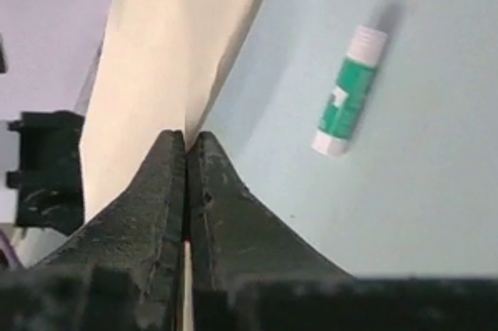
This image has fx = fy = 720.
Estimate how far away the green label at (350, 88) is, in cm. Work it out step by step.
Physical span ≈ 4.6 cm
Edges: (333, 135), (360, 63)
Apparent span = sqrt((360 - 333)^2 + (135 - 63)^2) = 77 px
Depth = focal length * physical span / apparent span = 720 * 4.6 / 77 = 43.0 cm
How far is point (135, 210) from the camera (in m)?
0.098
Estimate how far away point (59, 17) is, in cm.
84.2
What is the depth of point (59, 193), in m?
0.515
